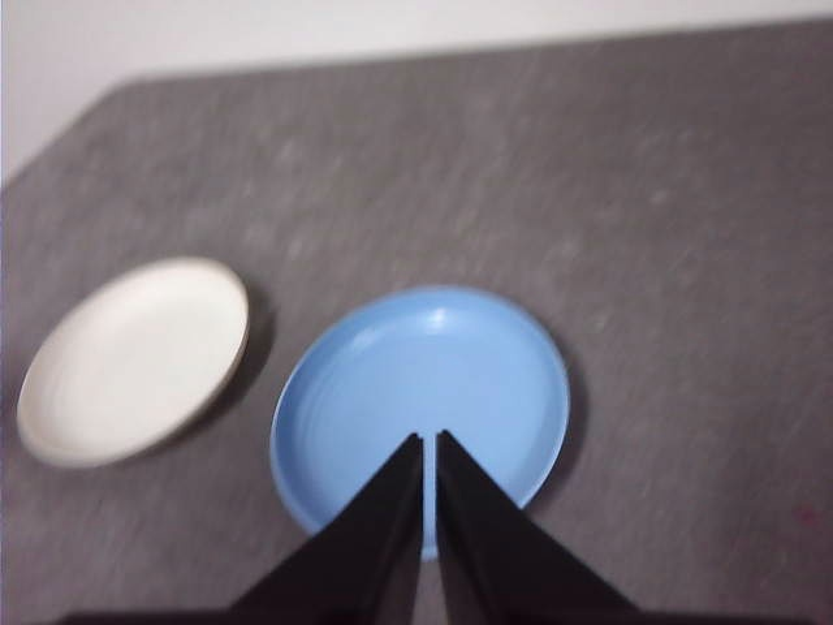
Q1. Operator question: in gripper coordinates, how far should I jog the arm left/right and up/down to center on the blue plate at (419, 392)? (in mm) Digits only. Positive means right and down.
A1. -5, 132

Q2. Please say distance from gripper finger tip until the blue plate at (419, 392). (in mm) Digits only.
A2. 292

